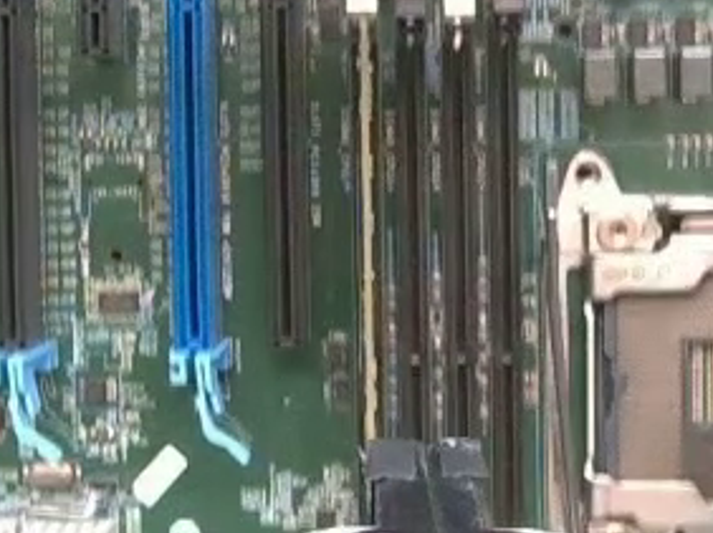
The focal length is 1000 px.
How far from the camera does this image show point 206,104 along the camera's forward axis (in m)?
0.22

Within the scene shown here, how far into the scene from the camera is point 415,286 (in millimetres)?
225

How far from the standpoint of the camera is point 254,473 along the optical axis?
0.23m

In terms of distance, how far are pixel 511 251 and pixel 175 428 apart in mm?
87

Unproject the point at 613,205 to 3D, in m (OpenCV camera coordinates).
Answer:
(0.057, -0.014, 0.221)

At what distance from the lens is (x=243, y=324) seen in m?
0.23

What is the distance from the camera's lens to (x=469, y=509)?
0.434ft

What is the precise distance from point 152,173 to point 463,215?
7.1 cm

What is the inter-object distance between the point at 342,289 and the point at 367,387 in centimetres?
2.3

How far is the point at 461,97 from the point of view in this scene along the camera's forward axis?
0.719 feet

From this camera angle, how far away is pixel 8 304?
22.4 centimetres

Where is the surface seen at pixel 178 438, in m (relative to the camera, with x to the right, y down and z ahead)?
(-0.041, 0.039, 0.235)

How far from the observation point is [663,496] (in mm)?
226

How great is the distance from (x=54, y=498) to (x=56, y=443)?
0.01 m

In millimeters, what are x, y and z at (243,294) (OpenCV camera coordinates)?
(-26, 6, 229)

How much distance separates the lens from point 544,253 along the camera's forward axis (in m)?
0.22

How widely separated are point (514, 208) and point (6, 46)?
118 millimetres

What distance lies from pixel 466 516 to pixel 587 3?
0.428 feet
